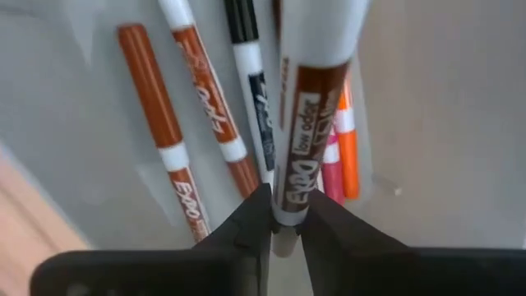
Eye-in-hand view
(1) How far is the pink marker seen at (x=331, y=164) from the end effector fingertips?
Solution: 4.9 centimetres.
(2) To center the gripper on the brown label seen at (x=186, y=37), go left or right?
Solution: Left.
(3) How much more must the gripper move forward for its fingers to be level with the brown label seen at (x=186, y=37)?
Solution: 1.1 centimetres.
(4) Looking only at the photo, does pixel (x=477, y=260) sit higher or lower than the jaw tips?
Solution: Lower.
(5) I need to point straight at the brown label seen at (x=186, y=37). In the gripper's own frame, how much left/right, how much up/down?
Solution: Left by 3.8 centimetres, up by 6.0 centimetres.
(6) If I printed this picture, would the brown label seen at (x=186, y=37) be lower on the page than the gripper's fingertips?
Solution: No.
